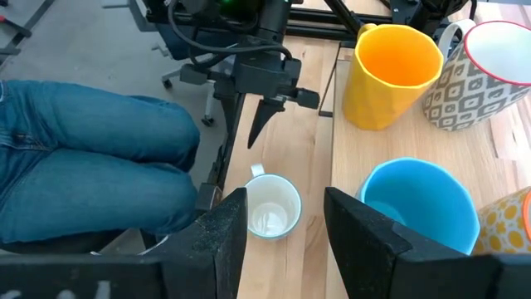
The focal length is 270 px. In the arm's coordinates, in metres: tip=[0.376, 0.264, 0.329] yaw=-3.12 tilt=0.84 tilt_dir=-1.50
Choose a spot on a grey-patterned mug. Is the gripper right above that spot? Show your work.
Grey-patterned mug: at (484, 82)
Going straight down, the gripper lands at: (279, 266)
Error right in the image ≈ 0.198 m
Error up in the image ≈ 0.145 m
Image right, in the arm's axes = (cos(yaw), sin(yaw)) = (cos(-3.12), sin(-3.12)) = (-1.000, -0.022)
Image up, in the arm's axes = (-sin(yaw), cos(yaw)) = (0.022, -1.000)
Move = error right × image right + error up × image up = 0.198 × (-1.000, -0.022) + 0.145 × (0.022, -1.000) = (-0.195, -0.149) m
New position = tip + move = (0.376, 0.264) + (-0.195, -0.149) = (0.181, 0.115) m
Distance to move = √((-0.195)² + (-0.149)²) = 0.245 m
Lined up (within 0.02 m)? 0.245 ≥ 0.02, so no
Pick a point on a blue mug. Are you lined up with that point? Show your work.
Blue mug: at (410, 190)
Going straight down, the gripper lands at: (279, 266)
Error right in the image ≈ 0.128 m
Error up in the image ≈ 0.054 m
Image right, in the arm's axes = (cos(yaw), sin(yaw)) = (cos(-3.12), sin(-3.12)) = (-1.000, -0.022)
Image up, in the arm's axes = (-sin(yaw), cos(yaw)) = (0.022, -1.000)
Move = error right × image right + error up × image up = 0.128 × (-1.000, -0.022) + 0.054 × (0.022, -1.000) = (-0.127, -0.057) m
New position = tip + move = (0.376, 0.264) + (-0.127, -0.057) = (0.249, 0.207) m
Distance to move = √((-0.127)² + (-0.057)²) = 0.139 m
Lined up (within 0.02 m)? 0.139 ≥ 0.02, so no
